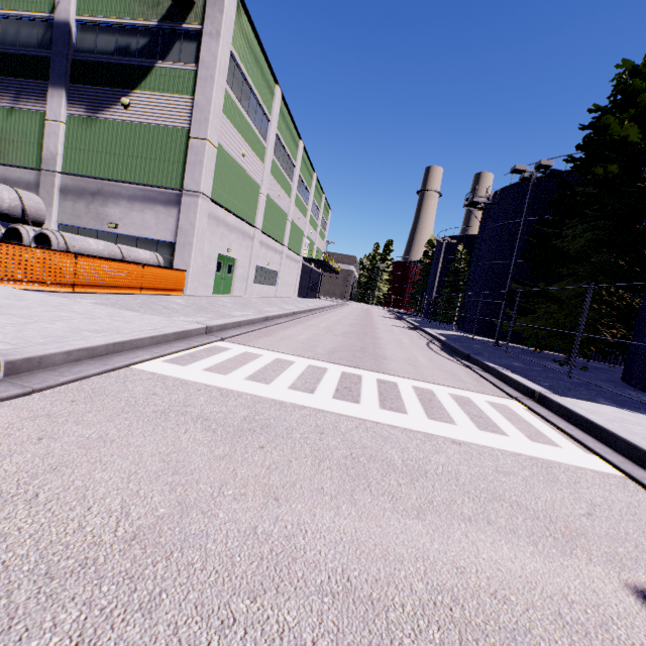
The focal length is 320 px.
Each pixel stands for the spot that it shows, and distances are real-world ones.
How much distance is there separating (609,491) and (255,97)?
953 inches

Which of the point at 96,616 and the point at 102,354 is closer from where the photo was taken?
the point at 96,616

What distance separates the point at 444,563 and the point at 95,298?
11503 mm

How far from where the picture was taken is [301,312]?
18359 mm

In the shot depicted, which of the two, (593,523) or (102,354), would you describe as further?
(102,354)

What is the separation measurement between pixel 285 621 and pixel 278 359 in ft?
17.1

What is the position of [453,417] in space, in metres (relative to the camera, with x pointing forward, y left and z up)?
(4.92, -1.99, -1.44)

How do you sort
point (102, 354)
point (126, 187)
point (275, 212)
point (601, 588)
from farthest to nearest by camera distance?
point (275, 212) > point (126, 187) > point (102, 354) > point (601, 588)

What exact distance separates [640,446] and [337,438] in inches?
158

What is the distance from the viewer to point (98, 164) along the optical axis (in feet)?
54.4

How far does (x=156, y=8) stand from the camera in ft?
51.1

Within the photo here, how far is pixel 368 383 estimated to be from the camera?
607 cm

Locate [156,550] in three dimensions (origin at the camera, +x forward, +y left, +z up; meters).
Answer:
(1.77, 0.91, -1.24)

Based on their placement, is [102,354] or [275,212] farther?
[275,212]

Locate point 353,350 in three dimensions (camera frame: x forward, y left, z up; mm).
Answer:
(9367, -893, -805)

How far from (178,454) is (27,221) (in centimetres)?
1919

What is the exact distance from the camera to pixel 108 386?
3.84m

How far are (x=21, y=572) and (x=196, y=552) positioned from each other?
774 mm

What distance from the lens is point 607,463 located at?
4141 millimetres

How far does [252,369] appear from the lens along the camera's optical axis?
5586 millimetres

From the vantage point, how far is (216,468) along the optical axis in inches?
102

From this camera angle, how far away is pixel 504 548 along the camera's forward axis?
7.40 ft

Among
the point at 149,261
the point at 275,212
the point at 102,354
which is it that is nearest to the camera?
the point at 102,354
